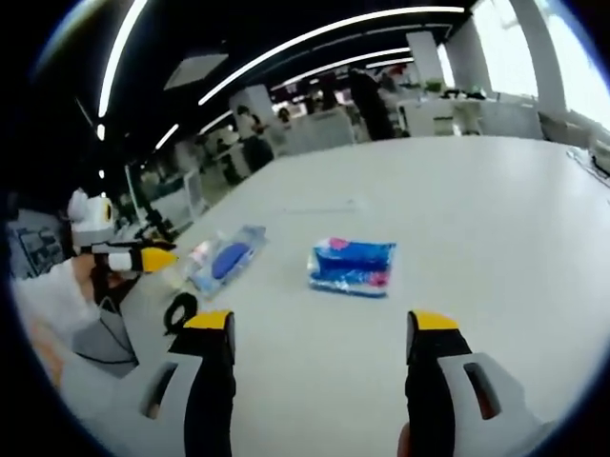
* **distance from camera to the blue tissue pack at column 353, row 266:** 308 millimetres
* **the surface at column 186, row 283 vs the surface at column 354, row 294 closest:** the surface at column 354, row 294
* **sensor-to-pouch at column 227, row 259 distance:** 440 millimetres
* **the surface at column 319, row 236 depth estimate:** 429 millimetres
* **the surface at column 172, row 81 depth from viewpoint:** 2010 millimetres
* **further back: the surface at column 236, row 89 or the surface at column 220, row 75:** the surface at column 236, row 89
